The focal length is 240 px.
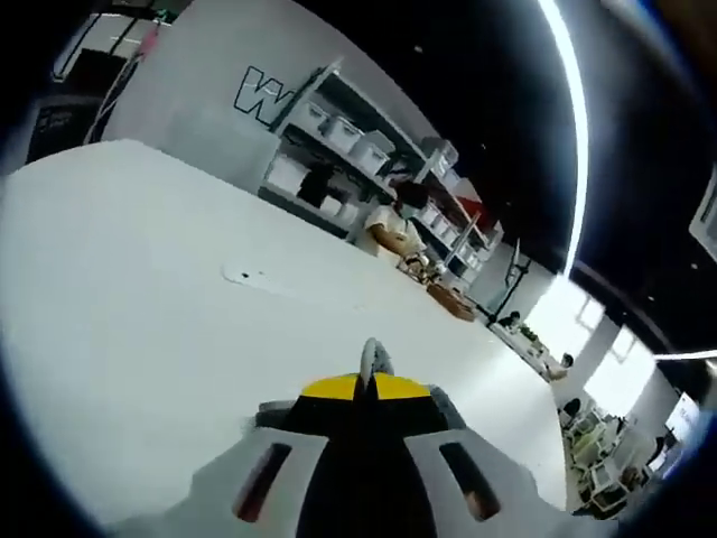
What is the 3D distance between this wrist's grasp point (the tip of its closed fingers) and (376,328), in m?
0.30

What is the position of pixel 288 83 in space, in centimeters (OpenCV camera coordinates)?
(-73.4, -185.9, 174.6)

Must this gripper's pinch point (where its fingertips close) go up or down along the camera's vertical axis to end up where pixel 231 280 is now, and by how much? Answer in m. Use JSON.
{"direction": "up", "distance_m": 0.037}

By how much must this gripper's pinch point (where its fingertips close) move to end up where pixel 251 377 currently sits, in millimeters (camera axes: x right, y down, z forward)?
(-86, 36, 38)

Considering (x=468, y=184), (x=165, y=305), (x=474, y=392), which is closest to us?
(x=165, y=305)

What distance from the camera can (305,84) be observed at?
1.82m

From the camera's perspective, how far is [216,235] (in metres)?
0.33

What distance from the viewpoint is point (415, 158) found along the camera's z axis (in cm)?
249.0

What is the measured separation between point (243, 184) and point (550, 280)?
5.56 meters

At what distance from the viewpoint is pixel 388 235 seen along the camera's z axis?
1.60 metres

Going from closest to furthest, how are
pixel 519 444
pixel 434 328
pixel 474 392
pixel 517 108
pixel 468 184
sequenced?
pixel 519 444
pixel 474 392
pixel 434 328
pixel 517 108
pixel 468 184

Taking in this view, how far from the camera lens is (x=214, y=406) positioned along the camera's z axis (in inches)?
4.57

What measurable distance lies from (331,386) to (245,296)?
20.6cm

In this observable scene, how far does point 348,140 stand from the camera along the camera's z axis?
6.047ft

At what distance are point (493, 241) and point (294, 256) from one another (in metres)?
4.66

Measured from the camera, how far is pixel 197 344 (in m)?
0.15

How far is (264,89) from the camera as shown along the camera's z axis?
1668 millimetres

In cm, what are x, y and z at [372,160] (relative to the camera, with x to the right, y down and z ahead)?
(10.0, -102.0, 206.5)

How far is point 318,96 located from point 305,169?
0.81 m

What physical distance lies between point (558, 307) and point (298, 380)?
551.4cm

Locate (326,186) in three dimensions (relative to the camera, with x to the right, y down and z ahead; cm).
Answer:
(-36.1, -84.7, 230.7)

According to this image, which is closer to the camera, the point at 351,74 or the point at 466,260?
the point at 351,74

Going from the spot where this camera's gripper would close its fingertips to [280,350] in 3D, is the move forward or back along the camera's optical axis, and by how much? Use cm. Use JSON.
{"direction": "forward", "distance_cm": 9.2}

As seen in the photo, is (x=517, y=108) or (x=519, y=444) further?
(x=517, y=108)

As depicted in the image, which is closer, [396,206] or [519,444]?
[519,444]

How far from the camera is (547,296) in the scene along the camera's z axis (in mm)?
3914

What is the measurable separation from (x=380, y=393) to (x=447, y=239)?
11.513 feet
